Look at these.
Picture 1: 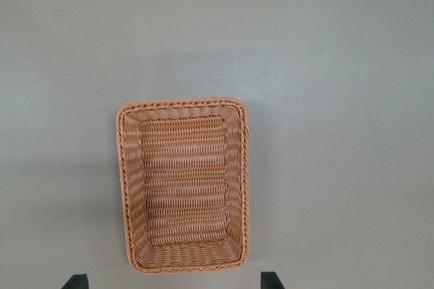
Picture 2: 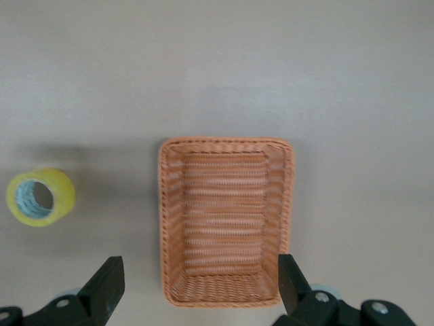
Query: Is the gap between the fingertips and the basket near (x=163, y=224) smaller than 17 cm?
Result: no
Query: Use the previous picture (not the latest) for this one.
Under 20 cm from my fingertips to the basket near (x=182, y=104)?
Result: no
